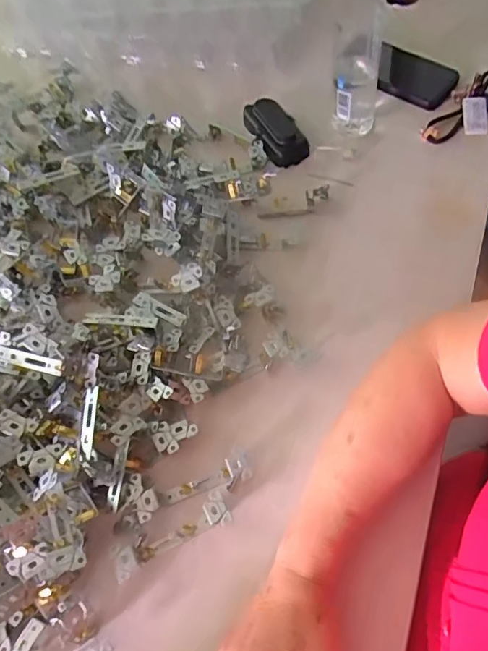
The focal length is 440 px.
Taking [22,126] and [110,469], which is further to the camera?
[22,126]

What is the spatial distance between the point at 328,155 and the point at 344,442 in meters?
0.405

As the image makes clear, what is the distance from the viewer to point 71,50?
0.782m

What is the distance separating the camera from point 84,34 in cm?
76.6

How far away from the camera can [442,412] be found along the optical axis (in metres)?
0.337

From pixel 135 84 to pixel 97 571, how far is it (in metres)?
0.716

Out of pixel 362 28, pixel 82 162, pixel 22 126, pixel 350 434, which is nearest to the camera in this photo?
pixel 350 434

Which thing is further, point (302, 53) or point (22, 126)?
point (22, 126)

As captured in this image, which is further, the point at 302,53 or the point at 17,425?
the point at 302,53

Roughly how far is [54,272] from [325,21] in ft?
1.302

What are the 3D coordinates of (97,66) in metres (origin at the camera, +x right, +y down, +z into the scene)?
(-0.204, -0.368, 0.794)

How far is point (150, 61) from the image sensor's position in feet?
2.512

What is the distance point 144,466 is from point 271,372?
0.513ft

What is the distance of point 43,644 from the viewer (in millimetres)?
354

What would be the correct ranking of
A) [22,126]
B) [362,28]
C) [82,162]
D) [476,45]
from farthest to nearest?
[476,45] > [22,126] > [82,162] > [362,28]

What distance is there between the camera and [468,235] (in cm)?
54.6

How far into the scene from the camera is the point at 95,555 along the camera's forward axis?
0.383 meters

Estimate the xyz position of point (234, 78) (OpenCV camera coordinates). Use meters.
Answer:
(-0.002, -0.334, 0.714)

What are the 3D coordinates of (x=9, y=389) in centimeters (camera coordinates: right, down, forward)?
(-21.8, 6.9, 45.2)

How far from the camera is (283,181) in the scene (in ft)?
1.934

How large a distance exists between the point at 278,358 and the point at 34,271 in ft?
0.991

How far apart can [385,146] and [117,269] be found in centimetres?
38.0

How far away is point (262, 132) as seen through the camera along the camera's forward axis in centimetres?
62.5
